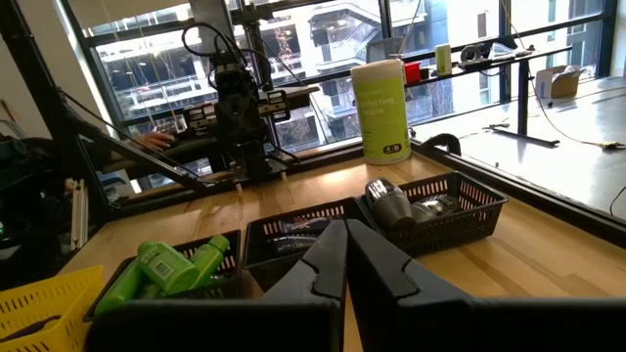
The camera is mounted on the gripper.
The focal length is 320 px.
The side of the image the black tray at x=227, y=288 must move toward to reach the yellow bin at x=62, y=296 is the left.
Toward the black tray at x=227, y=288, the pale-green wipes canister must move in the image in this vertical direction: down.
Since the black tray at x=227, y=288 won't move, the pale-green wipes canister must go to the left in the image to meet it.
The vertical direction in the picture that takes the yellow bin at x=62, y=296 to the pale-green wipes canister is up.
